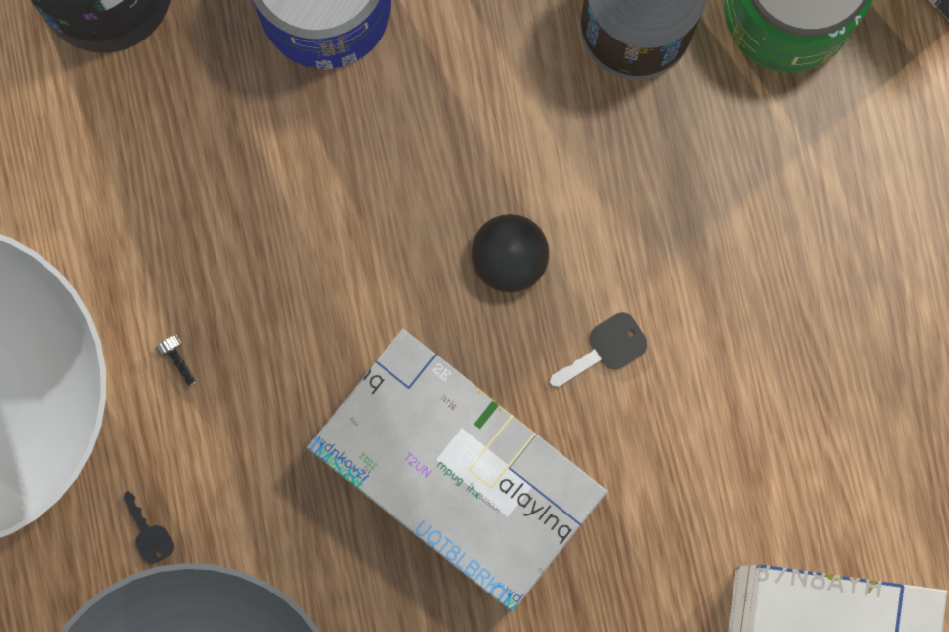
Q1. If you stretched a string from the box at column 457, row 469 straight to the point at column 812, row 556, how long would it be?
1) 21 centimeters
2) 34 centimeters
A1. 1

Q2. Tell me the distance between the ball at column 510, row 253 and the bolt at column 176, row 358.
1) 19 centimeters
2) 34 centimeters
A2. 1

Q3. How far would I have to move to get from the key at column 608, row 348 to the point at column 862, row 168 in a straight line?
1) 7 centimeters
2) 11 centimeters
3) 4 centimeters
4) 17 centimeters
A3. 4

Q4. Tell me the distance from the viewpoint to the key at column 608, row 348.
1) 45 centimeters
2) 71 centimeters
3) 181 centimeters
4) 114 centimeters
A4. 3

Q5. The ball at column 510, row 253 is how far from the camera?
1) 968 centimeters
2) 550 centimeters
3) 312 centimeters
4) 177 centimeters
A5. 4

